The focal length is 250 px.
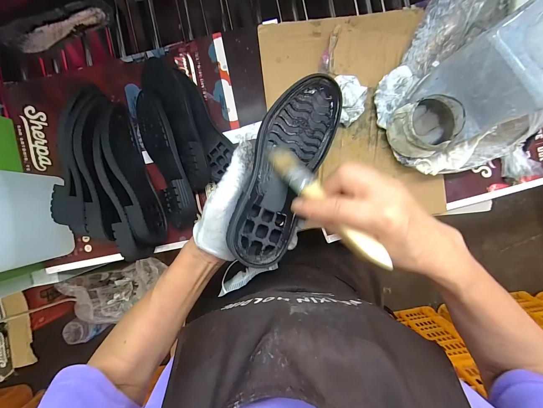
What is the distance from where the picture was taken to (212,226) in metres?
0.236

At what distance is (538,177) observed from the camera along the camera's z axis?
36.6 centimetres

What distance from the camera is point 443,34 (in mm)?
364

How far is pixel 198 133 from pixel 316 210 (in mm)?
246

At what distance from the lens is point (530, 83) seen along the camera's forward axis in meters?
0.249

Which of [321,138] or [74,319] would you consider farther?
[74,319]

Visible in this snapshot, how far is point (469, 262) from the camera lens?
0.750ft

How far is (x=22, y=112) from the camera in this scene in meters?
0.416

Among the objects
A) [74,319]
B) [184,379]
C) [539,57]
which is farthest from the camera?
[74,319]

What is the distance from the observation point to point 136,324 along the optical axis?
271 mm

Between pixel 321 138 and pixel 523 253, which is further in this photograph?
pixel 523 253

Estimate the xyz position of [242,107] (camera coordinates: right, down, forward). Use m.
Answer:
(-0.047, -0.155, 0.396)

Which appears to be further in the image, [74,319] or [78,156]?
[74,319]

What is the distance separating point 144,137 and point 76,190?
12.4 cm

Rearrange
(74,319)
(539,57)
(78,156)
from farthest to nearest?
1. (74,319)
2. (78,156)
3. (539,57)

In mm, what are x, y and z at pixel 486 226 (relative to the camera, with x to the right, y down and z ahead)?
(1024, 107, 1178)

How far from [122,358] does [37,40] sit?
1.692ft

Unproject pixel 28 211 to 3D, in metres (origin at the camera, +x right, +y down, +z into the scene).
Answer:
(-0.326, 0.010, 0.331)

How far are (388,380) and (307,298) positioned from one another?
0.088m

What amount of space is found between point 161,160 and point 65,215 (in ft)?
0.520

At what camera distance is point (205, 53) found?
1.317ft

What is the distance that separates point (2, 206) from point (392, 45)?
0.577 metres

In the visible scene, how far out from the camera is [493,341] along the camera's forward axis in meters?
0.245
